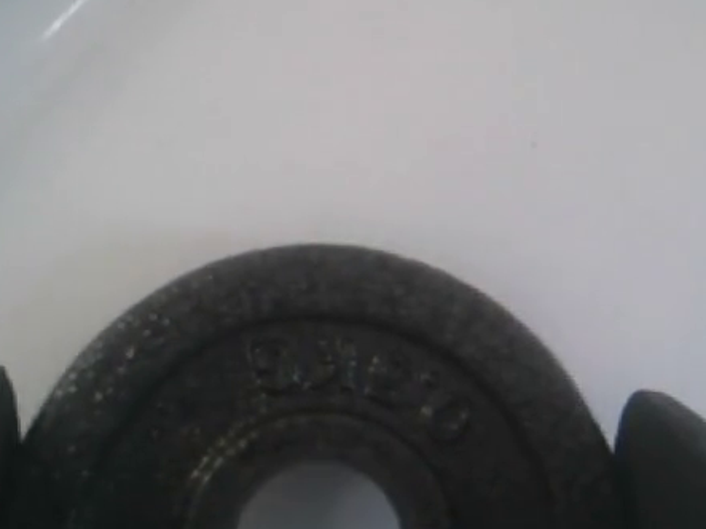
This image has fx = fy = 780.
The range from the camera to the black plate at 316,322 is 0.10 meters.
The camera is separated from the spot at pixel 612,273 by 0.16 meters.
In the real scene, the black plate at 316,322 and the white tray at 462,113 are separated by 0.07 meters, point to point.
